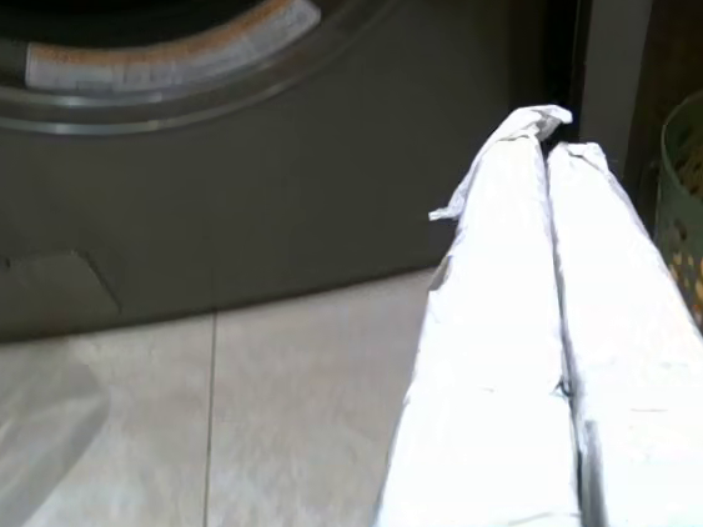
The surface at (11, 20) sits 652 millimeters from the camera.
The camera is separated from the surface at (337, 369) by 863 millimeters.
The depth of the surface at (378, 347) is 872 millimeters.
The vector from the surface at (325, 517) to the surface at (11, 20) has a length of 494 millimeters.
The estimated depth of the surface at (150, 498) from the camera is 811 millimeters.
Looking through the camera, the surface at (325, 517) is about 772 millimeters away.
